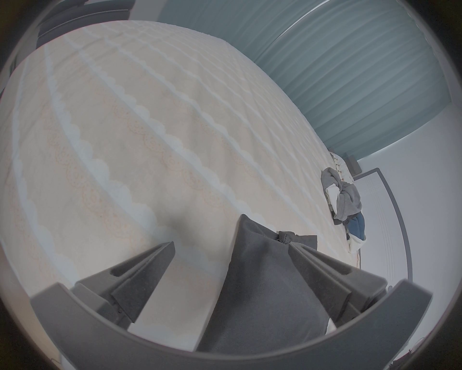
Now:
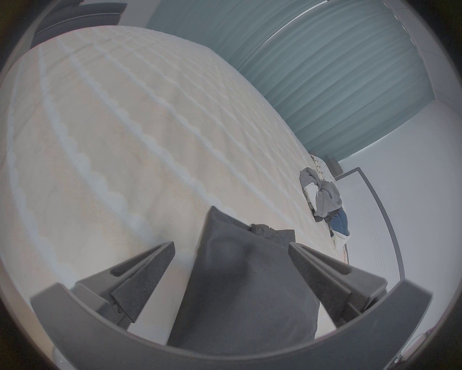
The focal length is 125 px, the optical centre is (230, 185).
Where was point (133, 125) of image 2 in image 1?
[155, 124]
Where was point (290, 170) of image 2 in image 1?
[313, 171]
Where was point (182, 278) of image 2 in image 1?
[212, 290]
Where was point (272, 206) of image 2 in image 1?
[296, 210]
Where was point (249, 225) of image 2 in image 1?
[276, 232]
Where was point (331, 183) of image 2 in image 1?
[352, 186]
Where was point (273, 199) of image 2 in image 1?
[298, 203]
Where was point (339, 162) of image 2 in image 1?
[358, 161]
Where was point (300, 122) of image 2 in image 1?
[319, 118]
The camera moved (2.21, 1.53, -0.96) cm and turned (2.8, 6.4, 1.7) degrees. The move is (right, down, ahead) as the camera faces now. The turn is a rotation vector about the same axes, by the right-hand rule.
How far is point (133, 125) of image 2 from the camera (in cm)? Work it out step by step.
Match in image 1: (155, 124)
Lens distortion: too large to triangulate
Estimated depth ~ 12.5 cm
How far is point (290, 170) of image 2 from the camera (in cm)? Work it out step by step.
Match in image 1: (313, 171)
Lens distortion: too large to triangulate
Estimated depth ~ 43.2 cm
